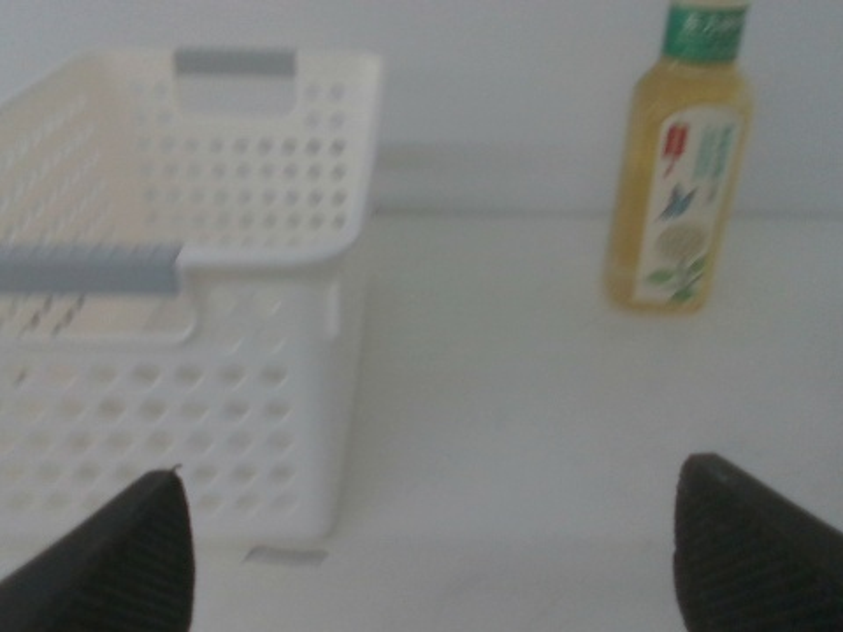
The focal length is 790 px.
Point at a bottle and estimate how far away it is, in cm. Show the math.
Pixel: (691, 107)
Edge pixels: (626, 144), (737, 162)
Size in the image = sqrt((737 - 626)^2 + (162 - 144)^2) = 112 px
Real size ≈ 6.0 cm
Depth = focal length * real size / size in the image = 790 * 6.0 / 112 = 42.3 cm
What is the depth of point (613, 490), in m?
0.37
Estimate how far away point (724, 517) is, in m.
0.10
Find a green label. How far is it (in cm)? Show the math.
Pixel: (706, 28)
Edge pixels: (666, 33), (740, 35)
Size in the image = sqrt((740 - 666)^2 + (35 - 33)^2) = 74 px
Real size ≈ 3.7 cm
Depth = focal length * real size / size in the image = 790 * 3.7 / 74 = 39.5 cm
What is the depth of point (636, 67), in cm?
58.1
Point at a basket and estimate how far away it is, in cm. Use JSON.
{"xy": [100, 257], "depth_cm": 24.5}
